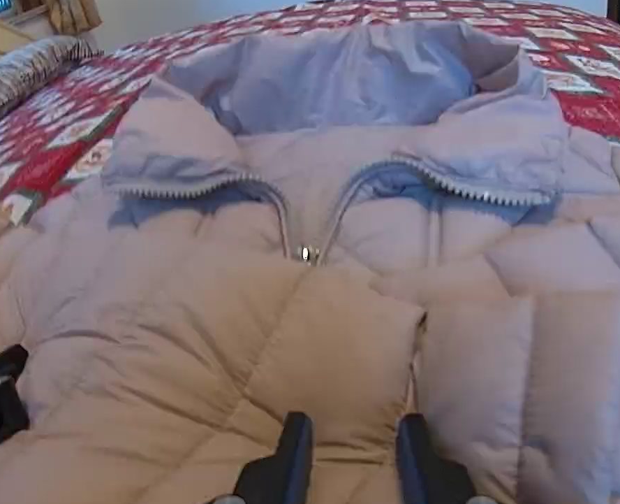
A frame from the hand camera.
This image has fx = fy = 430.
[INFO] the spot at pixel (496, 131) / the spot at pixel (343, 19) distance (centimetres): 68.8
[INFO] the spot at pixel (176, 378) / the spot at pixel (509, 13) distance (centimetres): 95.0
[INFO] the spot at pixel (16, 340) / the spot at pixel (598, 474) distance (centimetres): 21.1
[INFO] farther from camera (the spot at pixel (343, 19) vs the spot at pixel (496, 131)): spot at pixel (343, 19)
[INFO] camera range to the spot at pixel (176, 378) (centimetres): 12.1
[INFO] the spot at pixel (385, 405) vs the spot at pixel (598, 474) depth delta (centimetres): 3.5
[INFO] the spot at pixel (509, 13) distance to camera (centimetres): 74.1
